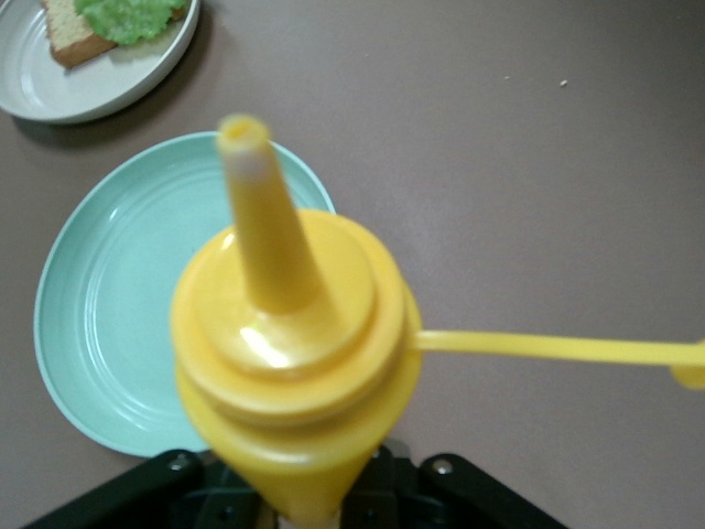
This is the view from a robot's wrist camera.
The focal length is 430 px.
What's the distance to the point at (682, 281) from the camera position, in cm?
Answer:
I'd say 22.3 cm.
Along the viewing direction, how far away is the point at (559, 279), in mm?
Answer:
The depth is 235 mm.
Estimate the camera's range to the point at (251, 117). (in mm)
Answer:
316 mm, roughly.
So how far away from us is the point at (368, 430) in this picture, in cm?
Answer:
The point at (368, 430) sits about 7.9 cm away.
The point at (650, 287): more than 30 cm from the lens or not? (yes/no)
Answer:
no
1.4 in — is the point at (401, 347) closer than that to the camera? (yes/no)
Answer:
no
